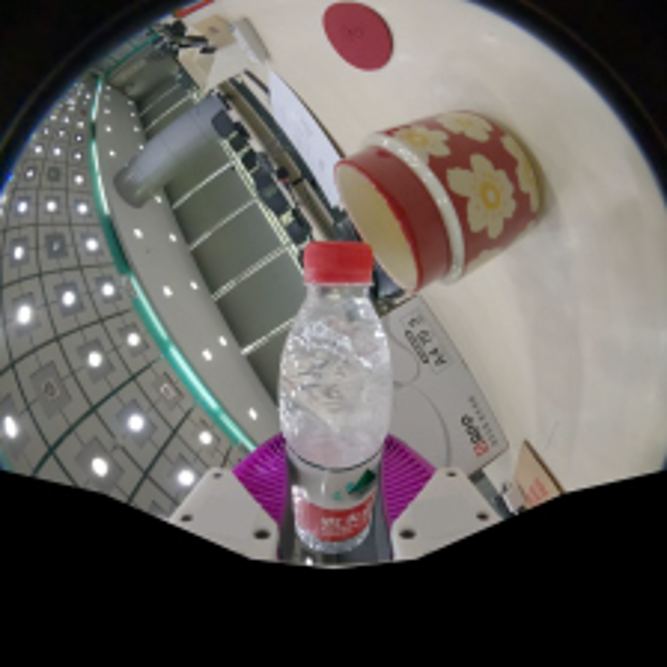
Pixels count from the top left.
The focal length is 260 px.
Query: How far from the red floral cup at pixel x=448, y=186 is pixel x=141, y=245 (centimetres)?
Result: 480.7 centimeters.
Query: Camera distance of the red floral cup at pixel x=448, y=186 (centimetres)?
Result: 7.8 centimeters.
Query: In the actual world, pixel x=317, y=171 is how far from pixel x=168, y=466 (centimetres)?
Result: 271.8 centimeters.
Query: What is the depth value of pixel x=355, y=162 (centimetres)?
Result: 9.1 centimeters.
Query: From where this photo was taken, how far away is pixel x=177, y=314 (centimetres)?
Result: 362.0 centimeters.
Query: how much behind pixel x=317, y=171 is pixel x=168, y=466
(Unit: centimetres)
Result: 143.1 centimeters.
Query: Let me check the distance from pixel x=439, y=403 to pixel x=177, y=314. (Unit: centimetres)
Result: 424.1 centimeters.
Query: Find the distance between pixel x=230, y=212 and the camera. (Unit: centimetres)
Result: 502.6 centimeters.
